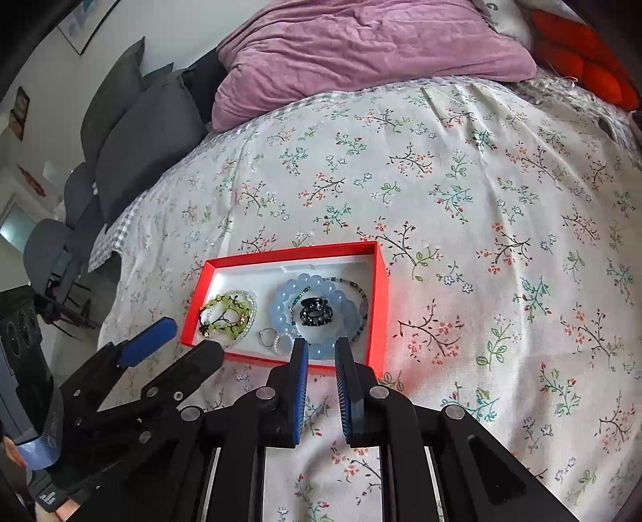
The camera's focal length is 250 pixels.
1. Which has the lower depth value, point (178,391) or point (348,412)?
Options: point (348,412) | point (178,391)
point (348,412)
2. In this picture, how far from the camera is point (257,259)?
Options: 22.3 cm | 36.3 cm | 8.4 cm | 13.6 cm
22.3 cm
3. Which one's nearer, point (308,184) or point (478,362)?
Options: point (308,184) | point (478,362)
point (478,362)
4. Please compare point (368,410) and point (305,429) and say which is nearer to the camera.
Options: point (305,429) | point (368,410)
point (368,410)
